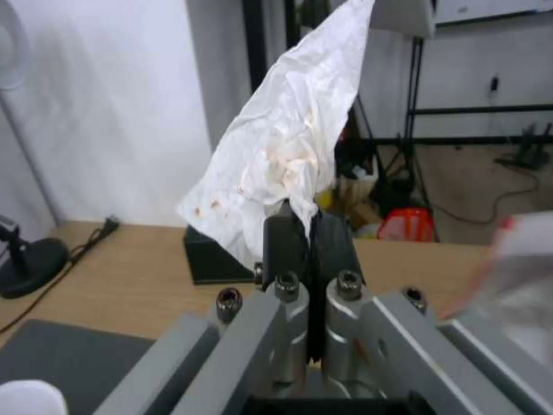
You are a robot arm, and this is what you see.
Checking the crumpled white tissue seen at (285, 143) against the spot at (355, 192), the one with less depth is the crumpled white tissue seen at (285, 143).
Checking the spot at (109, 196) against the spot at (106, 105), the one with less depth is the spot at (106, 105).
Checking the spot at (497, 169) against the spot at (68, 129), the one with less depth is the spot at (68, 129).
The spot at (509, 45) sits 2.35m from the camera.
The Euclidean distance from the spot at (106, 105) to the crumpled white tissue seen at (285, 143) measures 0.70m.
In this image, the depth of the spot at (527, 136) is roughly 2.47m.
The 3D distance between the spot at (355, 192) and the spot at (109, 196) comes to 1.53m.
